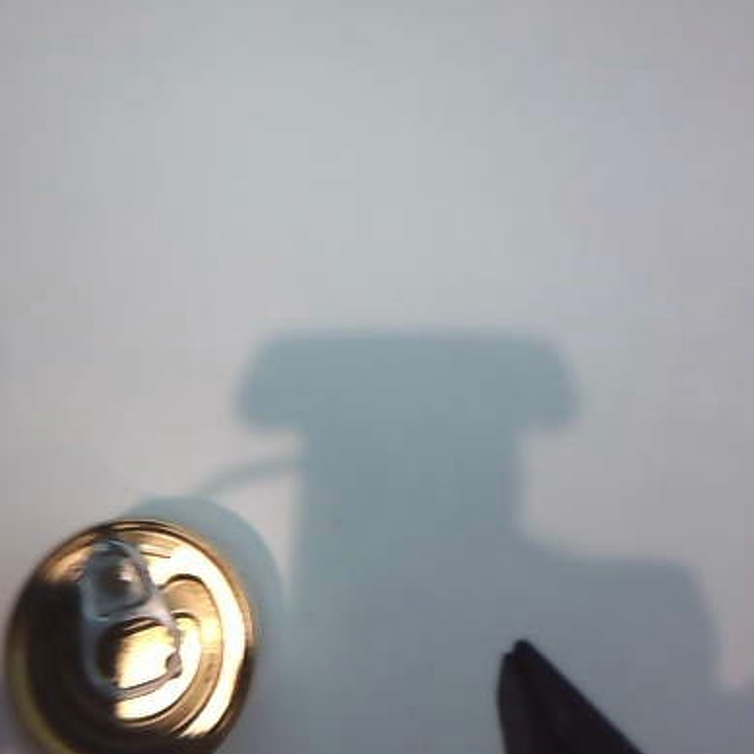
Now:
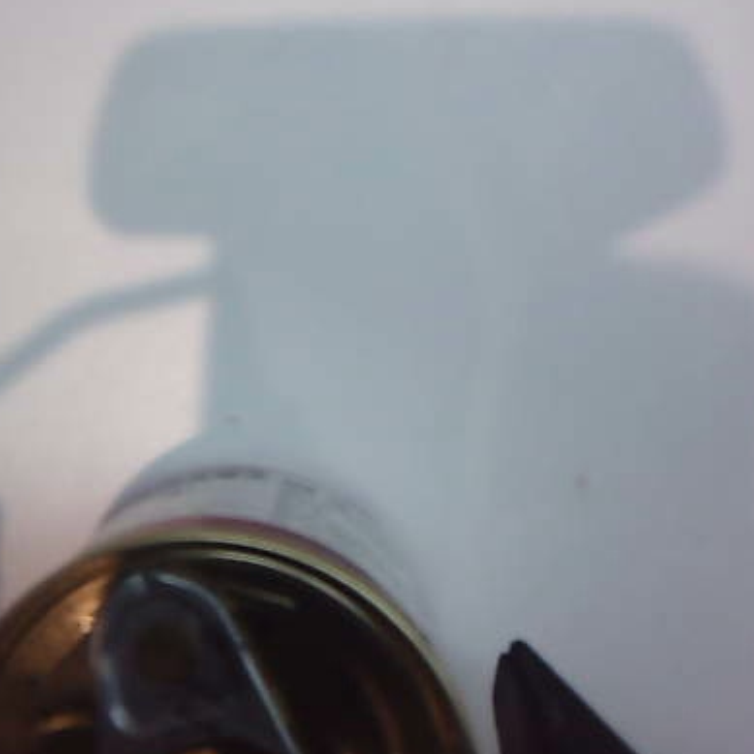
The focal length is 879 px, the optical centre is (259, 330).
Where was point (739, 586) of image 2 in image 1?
[410, 573]
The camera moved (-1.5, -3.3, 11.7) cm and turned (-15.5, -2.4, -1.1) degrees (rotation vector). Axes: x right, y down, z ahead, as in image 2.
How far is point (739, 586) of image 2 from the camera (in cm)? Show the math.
Same point in image 1: (410, 573)
Lens distortion: small
Corrected for the turn = (410, 573) rotated by (15.5, 2.4, 1.1) degrees = (440, 333)
Disparity in x = 440 − 739 = -299 px
Pixels from centre = 440 − 259 = 181 px
Depth = (focal length × move right − pixels from centre × move ahead) ÷ disparity = (879 × (-1.5) − 181 × 11.7) ÷ (-299) = (-1318.5 − 2117.7) ÷ (-299) = -3436.2 ÷ (-299) = 11.5 cm
